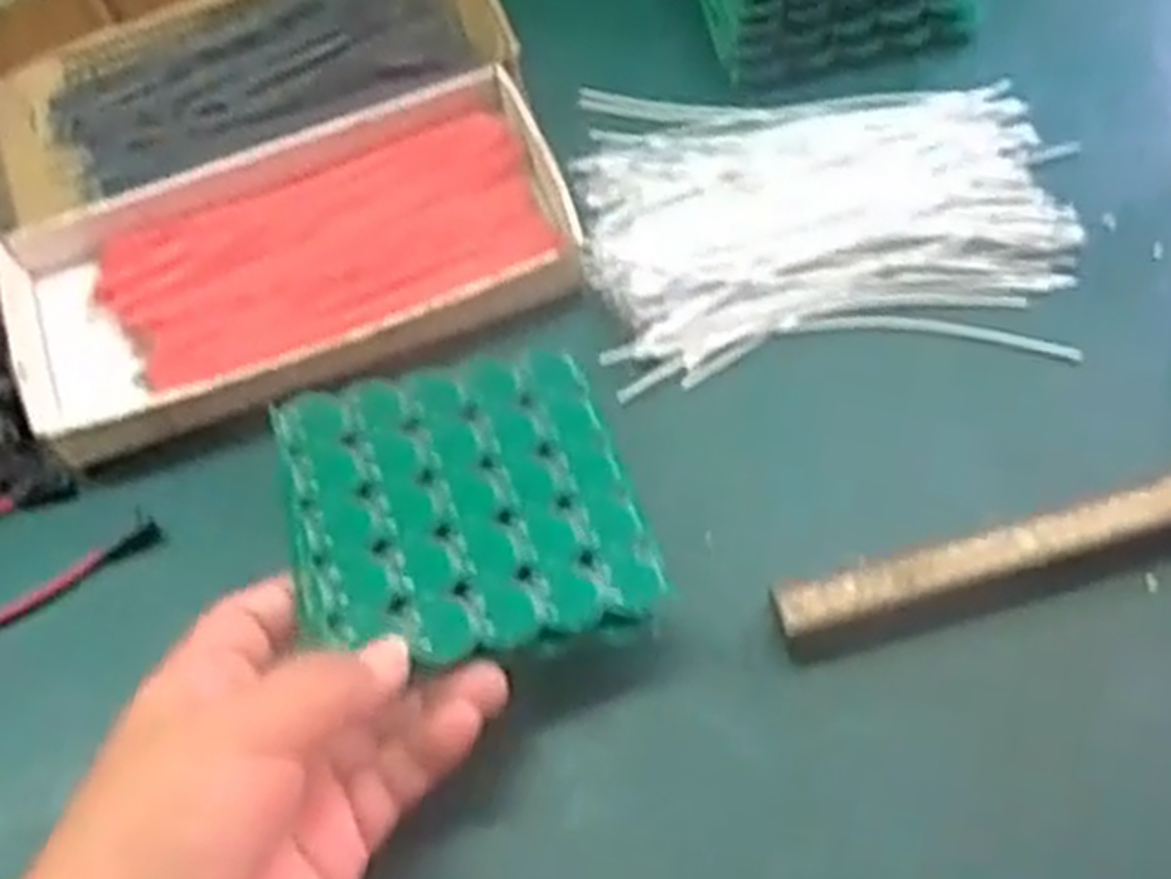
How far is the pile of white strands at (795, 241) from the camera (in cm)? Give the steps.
Opposite edges: (586, 271), (1082, 225)
Actual size ≈ 17.1 cm
Size in the image = √((1082 − 586)² + (271 − 225)²) = 498 px
Focal length ≈ 1340 px
Distance from the camera = focal length × actual size / size in the image = 1340 × 17.1 / 498 = 46.0 cm
